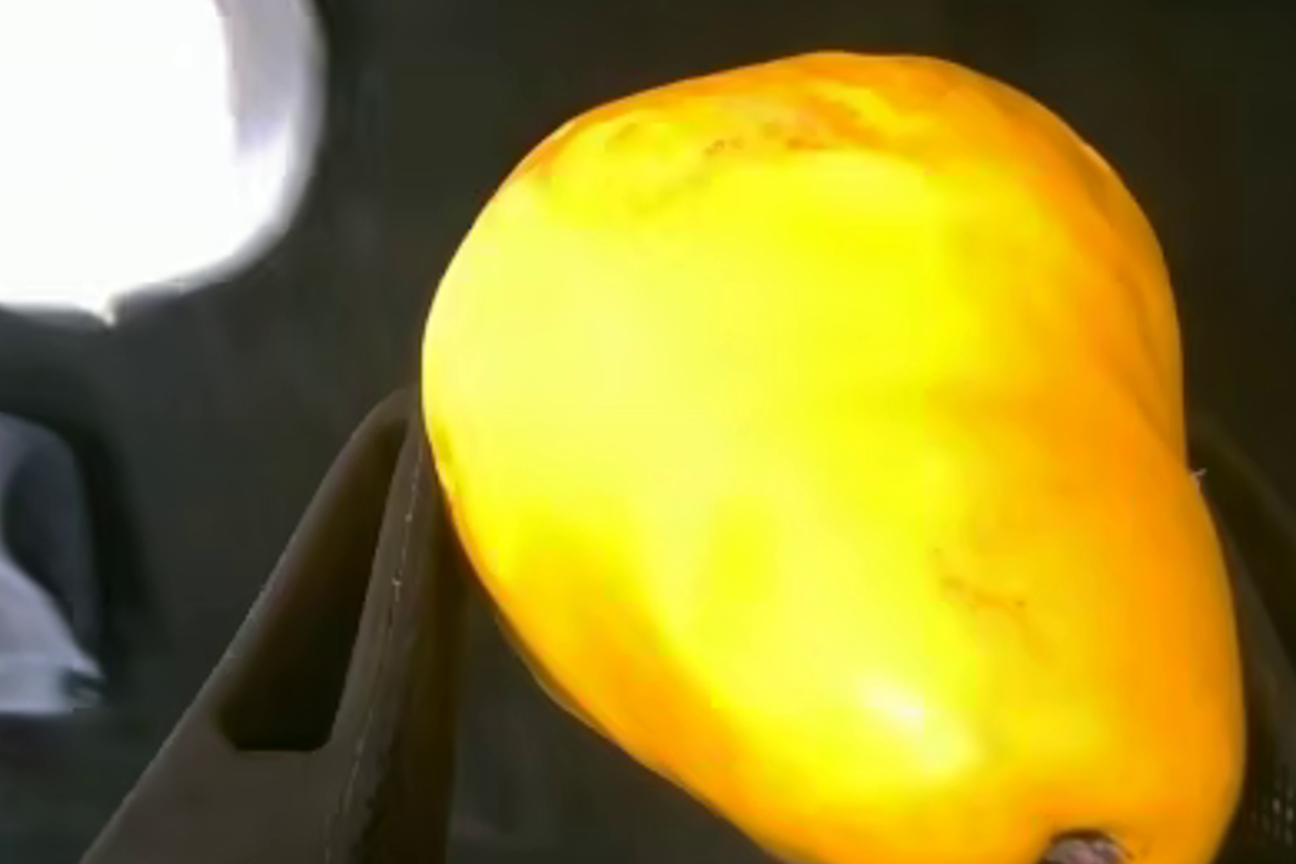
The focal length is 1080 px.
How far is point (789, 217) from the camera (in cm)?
8.0
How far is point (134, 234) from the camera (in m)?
0.21
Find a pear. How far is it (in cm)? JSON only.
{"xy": [812, 490], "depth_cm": 7.1}
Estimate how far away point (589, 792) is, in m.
0.29
